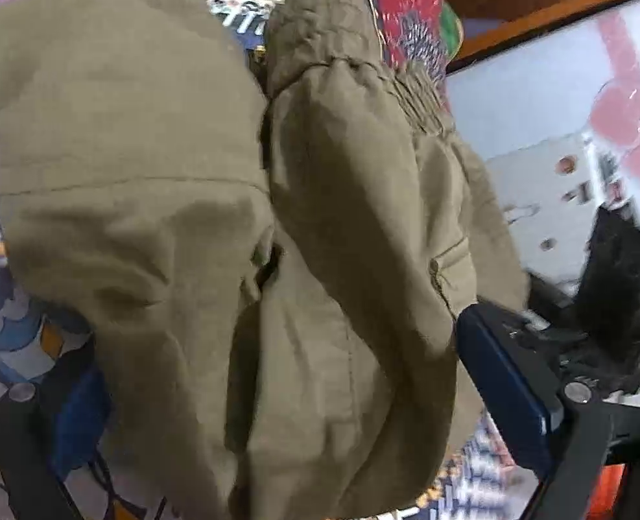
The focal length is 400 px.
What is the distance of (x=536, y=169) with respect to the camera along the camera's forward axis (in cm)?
88.9

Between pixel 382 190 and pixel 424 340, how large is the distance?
4.3 cm

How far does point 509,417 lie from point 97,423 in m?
0.095

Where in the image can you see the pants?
(196, 194)

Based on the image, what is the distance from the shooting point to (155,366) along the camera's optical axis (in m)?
0.083

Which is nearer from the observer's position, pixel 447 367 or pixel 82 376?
pixel 82 376

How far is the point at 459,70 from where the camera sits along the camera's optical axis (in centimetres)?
127.2

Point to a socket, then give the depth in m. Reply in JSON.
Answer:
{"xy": [559, 194], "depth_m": 0.842}

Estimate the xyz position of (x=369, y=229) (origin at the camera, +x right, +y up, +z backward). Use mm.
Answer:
(14, 8, -110)

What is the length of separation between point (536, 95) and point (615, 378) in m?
1.229

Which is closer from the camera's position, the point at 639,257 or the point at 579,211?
the point at 639,257

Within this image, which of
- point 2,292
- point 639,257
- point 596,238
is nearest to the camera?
point 2,292

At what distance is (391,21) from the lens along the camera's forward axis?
28.4cm

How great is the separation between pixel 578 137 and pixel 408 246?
971 mm

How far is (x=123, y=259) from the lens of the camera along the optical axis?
0.081 metres

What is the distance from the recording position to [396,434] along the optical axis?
11.6 cm

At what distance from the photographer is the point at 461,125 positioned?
1330 millimetres

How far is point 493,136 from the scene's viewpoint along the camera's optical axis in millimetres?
1250

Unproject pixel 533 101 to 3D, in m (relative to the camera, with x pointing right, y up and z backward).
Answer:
(0.725, 0.498, -1.115)
